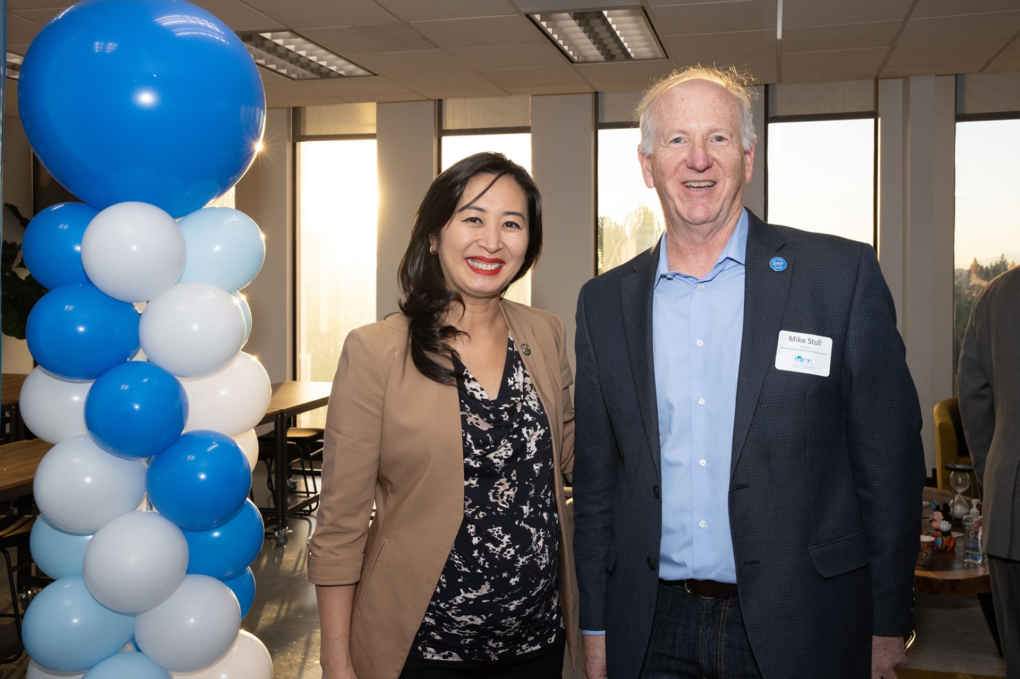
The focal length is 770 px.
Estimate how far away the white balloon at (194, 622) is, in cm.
174.9
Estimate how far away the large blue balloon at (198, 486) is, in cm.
171.7
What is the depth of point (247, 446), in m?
2.105
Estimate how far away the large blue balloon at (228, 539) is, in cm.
186.9
